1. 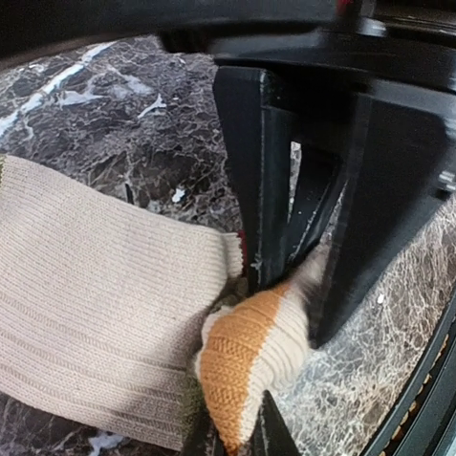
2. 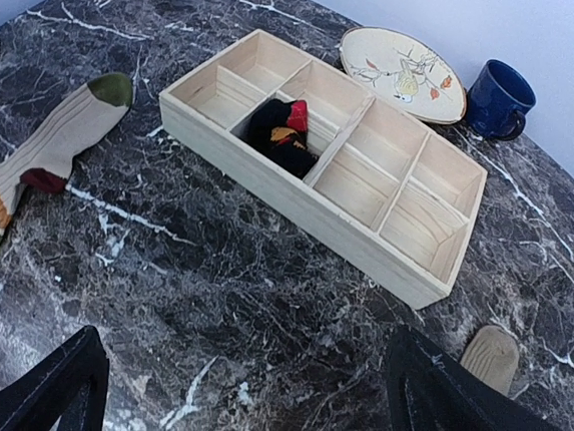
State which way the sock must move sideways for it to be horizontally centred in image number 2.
left
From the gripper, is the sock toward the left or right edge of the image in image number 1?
left
